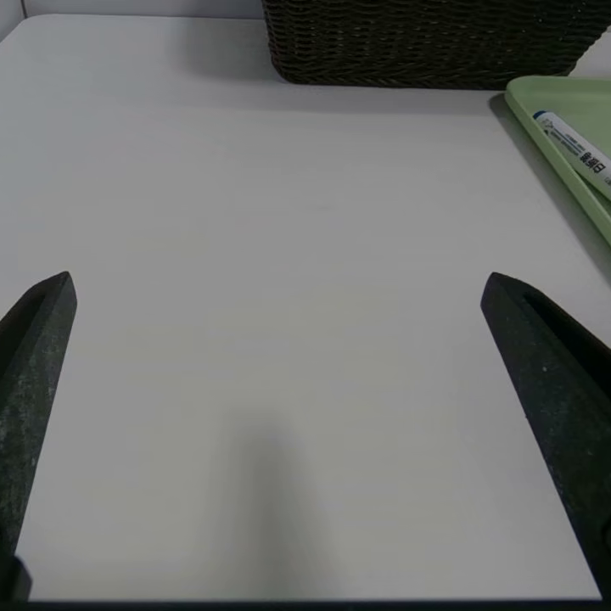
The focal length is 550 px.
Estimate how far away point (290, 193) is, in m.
0.326
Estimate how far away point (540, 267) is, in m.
0.281
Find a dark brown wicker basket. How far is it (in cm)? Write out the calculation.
Pixel: (380, 43)
Opposite edges: (270, 44), (591, 44)
Size in pixels = 591 − 270 = 321 px
Actual size ≈ 23.6 cm
Depth = focal length × actual size / size in pixels = 550 × 23.6 / 321 = 40.4 cm
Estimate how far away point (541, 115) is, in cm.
36.5
